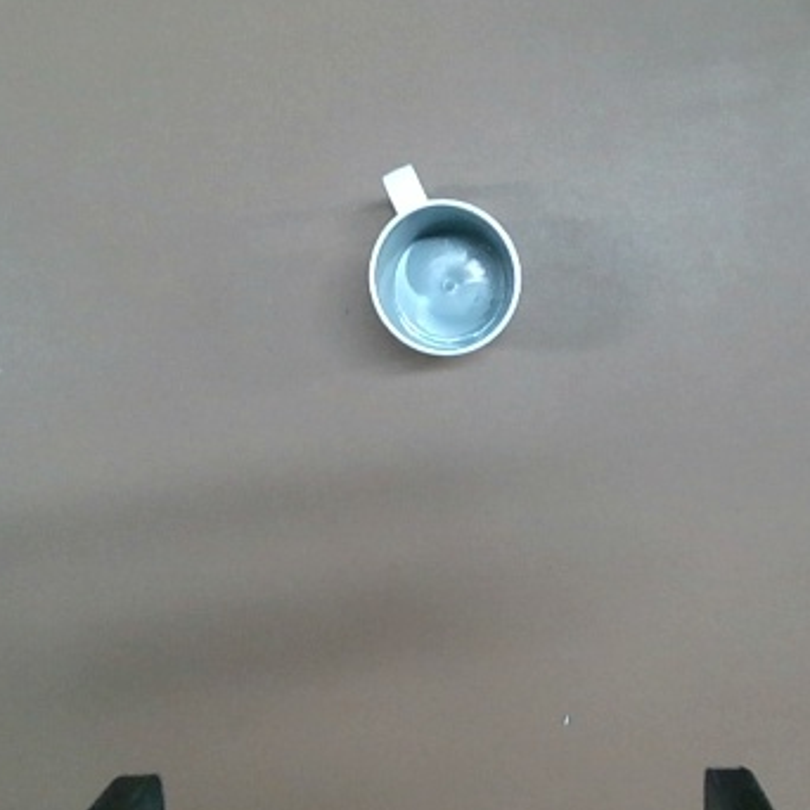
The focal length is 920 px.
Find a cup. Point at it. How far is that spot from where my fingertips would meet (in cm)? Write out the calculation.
Where the fingertips would meet: pixel (438, 785), depth ≈ 16.4 cm
Cup: pixel (441, 275), depth ≈ 58.6 cm
Forward = object depth - fingertip depth = 58.6 - 16.4 = 42.2 cm
Right of the fingertips ≈ -2.6 cm
Down from the fingertips ≈ -17.2 cm
Total distance = √(forward² + right² + down²) = √(42.2² + (-2.6)² + (-17.2)²) = 45.6 cm
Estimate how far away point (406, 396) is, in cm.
60.3
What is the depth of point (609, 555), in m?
0.619
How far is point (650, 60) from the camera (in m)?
0.574
